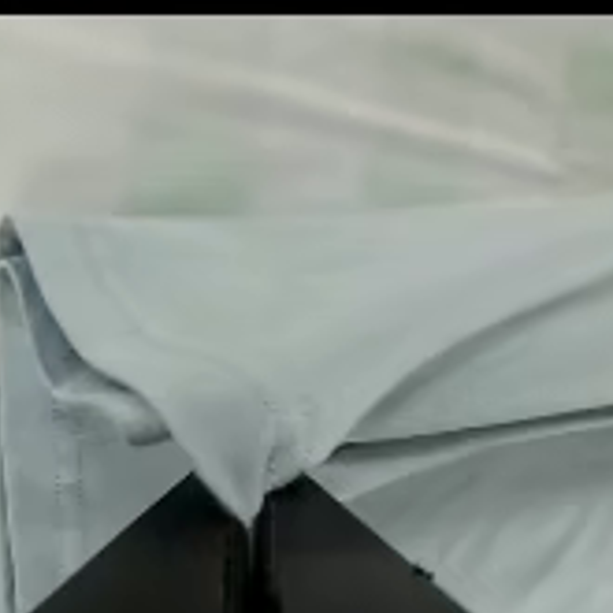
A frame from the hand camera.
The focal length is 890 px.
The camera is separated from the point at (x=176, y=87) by 26 cm.
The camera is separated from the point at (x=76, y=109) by 24 cm.
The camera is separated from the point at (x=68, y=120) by 24 cm.
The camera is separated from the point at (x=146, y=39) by 25 cm.
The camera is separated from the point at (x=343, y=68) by 28 cm.
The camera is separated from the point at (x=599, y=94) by 33 cm.
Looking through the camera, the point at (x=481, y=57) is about 31 cm away.
